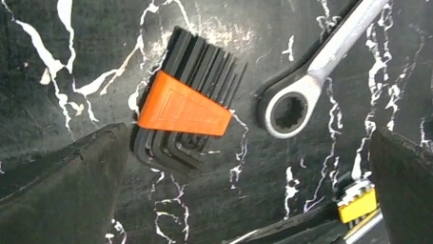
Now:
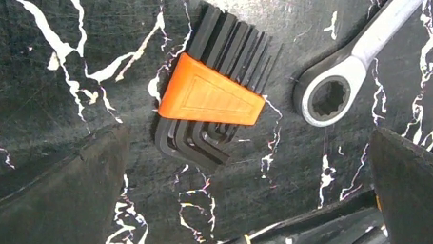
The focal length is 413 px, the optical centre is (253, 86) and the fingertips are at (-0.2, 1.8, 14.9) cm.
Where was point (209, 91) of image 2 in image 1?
[183, 104]
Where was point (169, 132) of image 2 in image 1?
[147, 142]
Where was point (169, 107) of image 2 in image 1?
[148, 118]
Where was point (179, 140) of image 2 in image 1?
[156, 149]
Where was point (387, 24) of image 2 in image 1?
[338, 47]
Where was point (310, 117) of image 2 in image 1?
[273, 130]
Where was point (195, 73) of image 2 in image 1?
[170, 88]
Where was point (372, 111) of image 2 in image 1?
[329, 127]
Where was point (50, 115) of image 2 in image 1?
[40, 125]
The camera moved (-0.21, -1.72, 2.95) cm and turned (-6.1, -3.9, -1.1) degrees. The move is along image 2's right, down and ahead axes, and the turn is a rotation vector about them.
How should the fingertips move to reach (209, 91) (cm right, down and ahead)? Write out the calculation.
Match in image 1: (183, 104)
Lens distortion: small
With the camera's turn undone = (183, 104) rotated by (6.1, 3.9, 1.1) degrees = (212, 59)
Shift in y = 59 - 91 = -32 px
Pixels from centre = 59 - 86 = -27 px
Depth = (focal length * move down - pixels from centre * move ahead) / shift = (413 * (-1.72) - (-27) * 2.95) / (-32) = (-710.36 - (-79.65)) / (-32) = -630.71 / (-32) = 19.7 cm
Right of the camera = (x - centre x) * depth / focal length = (209 - 253) * 19.7 / 413 = -2.1 cm
Down from the camera = (y - centre y) * depth / focal length = (91 - 86) * 19.7 / 413 = 0.2 cm
Offset = (right, down, depth) - fingertips = (-2.1, 0.2, 19.7) - (-0.2, 1.8, 14.9) = (-1.9, -1.6, 4.8) cm
Would the fingertips close on that exact spot? no
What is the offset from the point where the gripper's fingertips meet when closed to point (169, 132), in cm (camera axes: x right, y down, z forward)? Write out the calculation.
Match in image 1: (147, 142)
Lens distortion: small
With the camera's turn undone = (147, 142) rotated by (6.1, 3.9, 1.1) degrees = (177, 95)
Shift in y = 95 - 132 = -37 px
Pixels from centre = 95 - 86 = 9 px
Depth = (focal length * move down - pixels from centre * move ahead) / shift = (413 * (-1.72) - 9 * 2.95) / (-37) = (-710.36 - 26.55) / (-37) = -736.91 / (-37) = 19.9 cm
Right of the camera = (x - centre x) * depth / focal length = (169 - 253) * 19.9 / 413 = -4.0 cm
Down from the camera = (y - centre y) * depth / focal length = (132 - 86) * 19.9 / 413 = 2.2 cm
Offset = (right, down, depth) - fingertips = (-4.0, 2.2, 19.9) - (-0.2, 1.8, 14.9) = (-3.8, 0.4, 5.0) cm
Would the fingertips close on that exact spot? no
